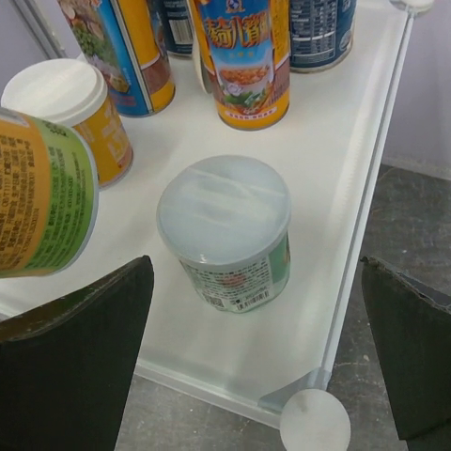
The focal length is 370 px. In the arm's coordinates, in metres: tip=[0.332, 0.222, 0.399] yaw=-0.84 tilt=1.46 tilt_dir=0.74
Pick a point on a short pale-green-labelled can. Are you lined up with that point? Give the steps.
Short pale-green-labelled can: at (225, 230)
Going straight down, the gripper lands at: (266, 327)
Offset right in the picture ≈ -0.015 m
Offset up in the picture ≈ 0.025 m
Picture right, in the arm's axes = (cos(yaw), sin(yaw)) = (cos(-0.84), sin(-0.84)) = (0.667, -0.745)
Picture up, in the arm's axes = (-sin(yaw), cos(yaw)) = (0.745, 0.667)
Move = offset right × picture right + offset up × picture up = -0.015 × (0.667, -0.745) + 0.025 × (0.745, 0.667) = (0.009, 0.028) m
New position = tip + move = (0.332, 0.222) + (0.009, 0.028) = (0.341, 0.250) m
Length of the move = √(0.009² + 0.028²) = 0.029 m
Lined up (within 0.02 m)? 0.029 ≥ 0.02, so no
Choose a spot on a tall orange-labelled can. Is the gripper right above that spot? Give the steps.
Tall orange-labelled can: at (241, 56)
Going straight down, the gripper lands at: (266, 327)
Offset right in the picture ≈ -0.010 m
Offset up in the picture ≈ 0.162 m
Picture right, in the arm's axes = (cos(yaw), sin(yaw)) = (cos(-0.84), sin(-0.84)) = (0.667, -0.745)
Picture up, in the arm's axes = (-sin(yaw), cos(yaw)) = (0.745, 0.667)
Move = offset right × picture right + offset up × picture up = -0.010 × (0.667, -0.745) + 0.162 × (0.745, 0.667) = (0.114, 0.116) m
New position = tip + move = (0.332, 0.222) + (0.114, 0.116) = (0.446, 0.338) m
Length of the move = √(0.114² + 0.116²) = 0.163 m
Lined up (within 0.02 m)? 0.163 ≥ 0.02, so no
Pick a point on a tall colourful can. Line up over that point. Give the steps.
Tall colourful can: at (115, 47)
Going straight down, the gripper lands at: (266, 327)
Offset right in the picture ≈ -0.103 m
Offset up in the picture ≈ 0.183 m
Picture right, in the arm's axes = (cos(yaw), sin(yaw)) = (cos(-0.84), sin(-0.84)) = (0.667, -0.745)
Picture up, in the arm's axes = (-sin(yaw), cos(yaw)) = (0.745, 0.667)
Move = offset right × picture right + offset up × picture up = -0.103 × (0.667, -0.745) + 0.183 × (0.745, 0.667) = (0.068, 0.199) m
New position = tip + move = (0.332, 0.222) + (0.068, 0.199) = (0.400, 0.421) m
Length of the move = √(0.068² + 0.199²) = 0.210 m
Already lined up (within 0.02 m)? 0.210 ≥ 0.02, so no
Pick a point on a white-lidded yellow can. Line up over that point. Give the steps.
White-lidded yellow can: at (63, 103)
Going straight down, the gripper lands at: (266, 327)
Offset right in the picture ≈ -0.121 m
Offset up in the picture ≈ 0.120 m
Picture right, in the arm's axes = (cos(yaw), sin(yaw)) = (cos(-0.84), sin(-0.84)) = (0.667, -0.745)
Picture up, in the arm's axes = (-sin(yaw), cos(yaw)) = (0.745, 0.667)
Move = offset right × picture right + offset up × picture up = -0.121 × (0.667, -0.745) + 0.120 × (0.745, 0.667) = (0.009, 0.170) m
New position = tip + move = (0.332, 0.222) + (0.009, 0.170) = (0.341, 0.392) m
Length of the move = √(0.009² + 0.170²) = 0.170 m
Already lined up (within 0.02 m)? 0.170 ≥ 0.02, so no
